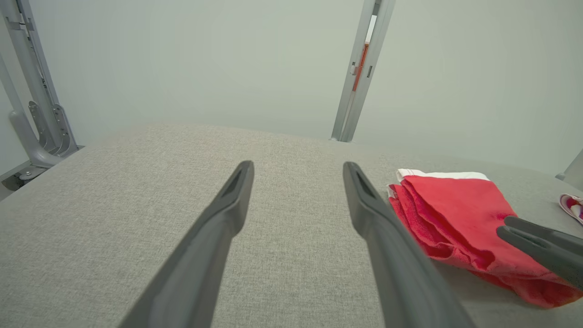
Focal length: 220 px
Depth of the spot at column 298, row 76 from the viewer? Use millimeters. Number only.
706

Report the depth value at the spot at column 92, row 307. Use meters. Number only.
0.168

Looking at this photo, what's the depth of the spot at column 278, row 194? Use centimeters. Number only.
29.8

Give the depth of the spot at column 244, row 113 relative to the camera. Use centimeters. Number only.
76.8

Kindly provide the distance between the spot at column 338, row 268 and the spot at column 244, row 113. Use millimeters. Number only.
641

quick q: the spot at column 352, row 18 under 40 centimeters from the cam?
No.

